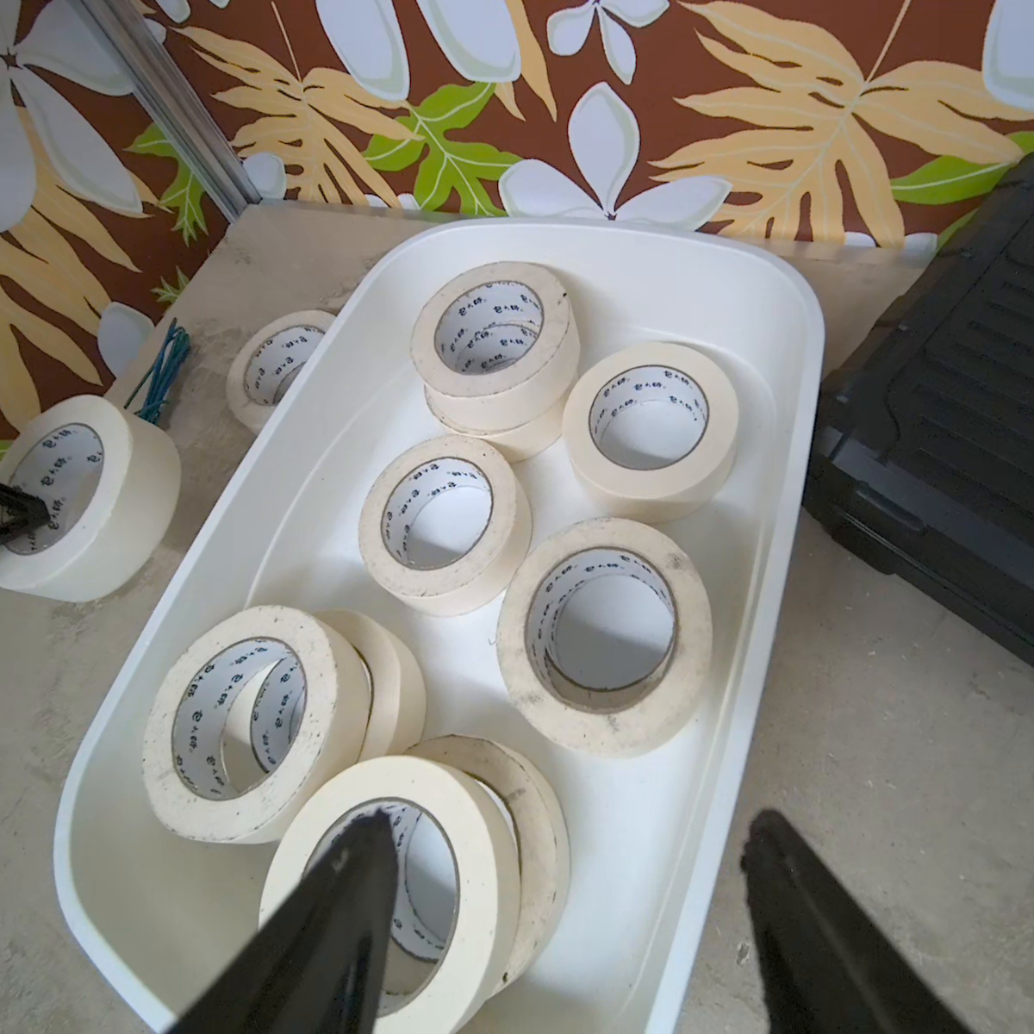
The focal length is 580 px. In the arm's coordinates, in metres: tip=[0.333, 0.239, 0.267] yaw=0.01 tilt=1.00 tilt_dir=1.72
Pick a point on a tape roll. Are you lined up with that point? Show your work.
Tape roll: pixel (654, 400)
Spot straight below the gripper: (658, 866)
Error right in the picture: about 0.018 m
Error up in the picture: about 0.285 m
Picture right, in the arm's axes = (cos(yaw), sin(yaw)) = (cos(0.01), sin(0.01)) = (1.000, 0.010)
Picture up, in the arm's axes = (-sin(yaw), cos(yaw)) = (-0.010, 1.000)
Move = error right * picture right + error up * picture up = 0.018 * (1.000, 0.010) + 0.285 * (-0.010, 1.000) = (0.015, 0.285) m
New position = tip + move = (0.333, 0.239) + (0.015, 0.285) = (0.348, 0.524) m
Distance to move = sqrt(0.015^2 + 0.285^2) = 0.285 m
Lined up (within 0.02 m)? 0.285 >= 0.02, so no
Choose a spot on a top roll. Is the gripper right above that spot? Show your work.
Top roll: pixel (493, 339)
Spot straight below the gripper: (658, 866)
Error right in the picture: about -0.104 m
Error up in the picture: about 0.341 m
Picture right, in the arm's axes = (cos(yaw), sin(yaw)) = (cos(0.01), sin(0.01)) = (1.000, 0.010)
Picture up, in the arm's axes = (-sin(yaw), cos(yaw)) = (-0.010, 1.000)
Move = error right * picture right + error up * picture up = -0.104 * (1.000, 0.010) + 0.341 * (-0.010, 1.000) = (-0.107, 0.340) m
New position = tip + move = (0.333, 0.239) + (-0.107, 0.340) = (0.226, 0.579) m
Distance to move = sqrt((-0.107)^2 + 0.340^2) = 0.356 m
Lined up (within 0.02 m)? 0.356 >= 0.02, so no
